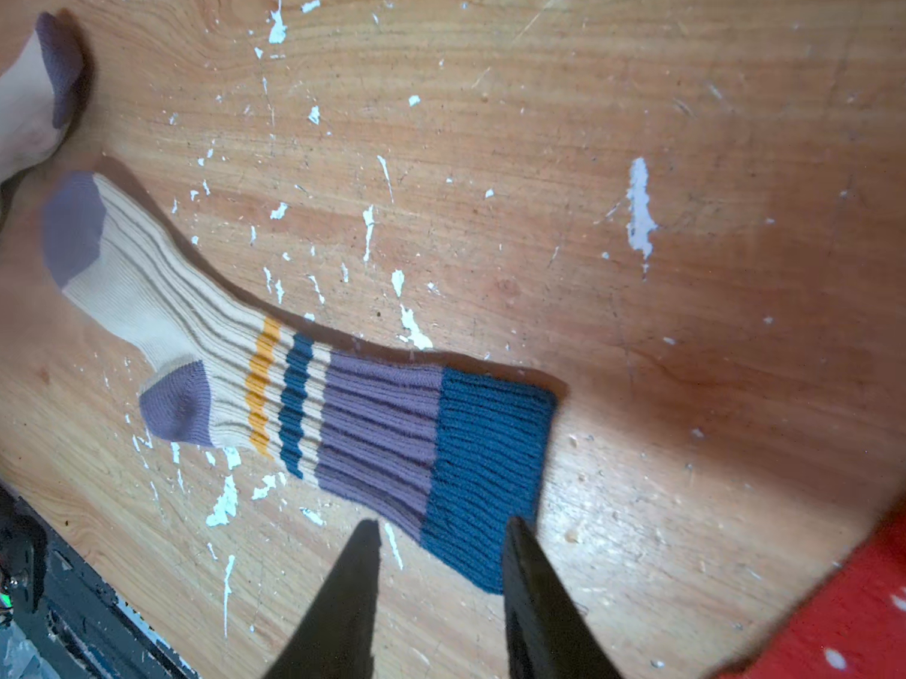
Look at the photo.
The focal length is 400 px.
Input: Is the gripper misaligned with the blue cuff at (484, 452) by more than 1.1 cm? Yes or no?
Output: Yes
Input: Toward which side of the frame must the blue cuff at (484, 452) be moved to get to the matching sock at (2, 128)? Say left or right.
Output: Left
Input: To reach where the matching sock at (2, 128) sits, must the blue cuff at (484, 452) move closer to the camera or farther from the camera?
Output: Farther
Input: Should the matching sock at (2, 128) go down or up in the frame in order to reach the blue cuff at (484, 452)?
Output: Down
